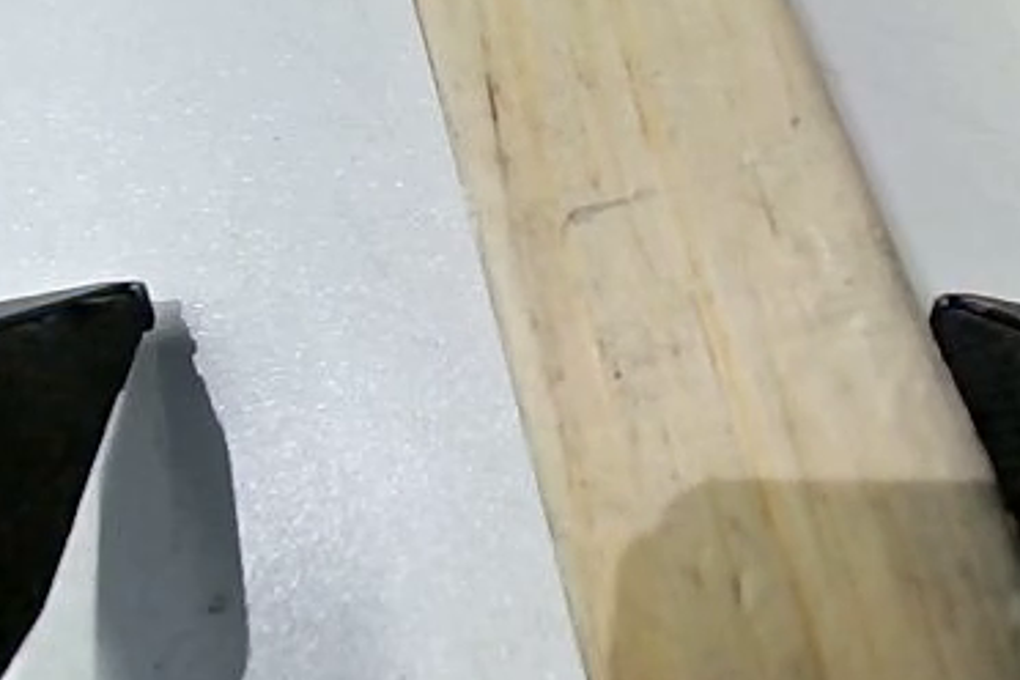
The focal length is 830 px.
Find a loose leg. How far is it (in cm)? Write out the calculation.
Location: (642, 261)
Edges: (475, 227), (844, 132)
Size in pixels = √((844 − 475)² + (227 − 132)²) = 381 px
Physical size ≈ 3.6 cm
Distance from the camera = focal length × physical size ÷ size in pixels = 830 × 3.6 ÷ 381 = 7.8 cm
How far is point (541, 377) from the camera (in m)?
0.07
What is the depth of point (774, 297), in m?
0.07
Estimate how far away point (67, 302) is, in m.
0.08
